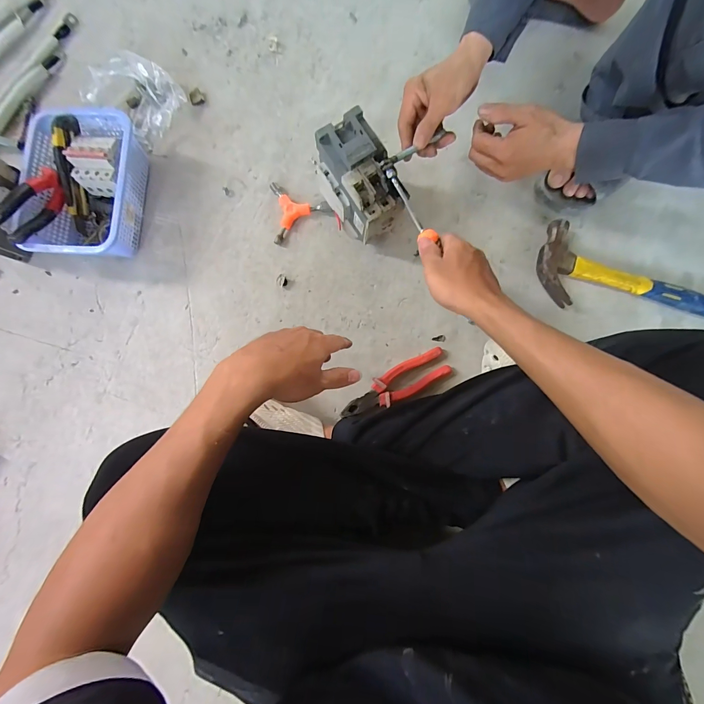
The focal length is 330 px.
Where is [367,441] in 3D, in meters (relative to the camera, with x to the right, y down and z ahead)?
(0.021, 0.123, 0.456)

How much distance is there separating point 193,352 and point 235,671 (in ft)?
1.349

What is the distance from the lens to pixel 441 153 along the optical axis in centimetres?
55.9

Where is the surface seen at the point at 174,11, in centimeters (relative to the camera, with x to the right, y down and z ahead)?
(-33.8, -64.9, 63.3)

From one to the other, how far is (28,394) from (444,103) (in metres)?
0.768

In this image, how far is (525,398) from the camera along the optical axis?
34.6 centimetres

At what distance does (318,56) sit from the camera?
0.603m

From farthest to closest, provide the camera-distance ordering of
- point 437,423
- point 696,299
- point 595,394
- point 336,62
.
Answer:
1. point 336,62
2. point 696,299
3. point 437,423
4. point 595,394

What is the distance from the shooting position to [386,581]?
327mm

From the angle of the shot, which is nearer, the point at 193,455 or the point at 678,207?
the point at 193,455

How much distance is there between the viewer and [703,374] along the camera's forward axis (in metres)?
0.259

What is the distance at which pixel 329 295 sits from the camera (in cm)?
55.2

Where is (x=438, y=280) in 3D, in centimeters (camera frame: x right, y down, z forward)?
(9.5, -7.9, 36.7)

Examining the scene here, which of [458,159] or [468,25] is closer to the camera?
[468,25]

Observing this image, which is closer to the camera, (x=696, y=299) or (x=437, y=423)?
(x=437, y=423)

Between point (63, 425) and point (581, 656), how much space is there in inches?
28.59

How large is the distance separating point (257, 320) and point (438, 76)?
420mm

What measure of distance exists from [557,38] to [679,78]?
354mm

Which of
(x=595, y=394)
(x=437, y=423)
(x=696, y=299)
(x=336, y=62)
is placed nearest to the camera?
(x=595, y=394)

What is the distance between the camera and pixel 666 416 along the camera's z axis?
22.0 centimetres

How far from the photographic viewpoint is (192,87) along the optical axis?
599 mm

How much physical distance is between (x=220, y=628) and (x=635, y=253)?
2.449 feet

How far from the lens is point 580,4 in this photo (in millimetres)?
548
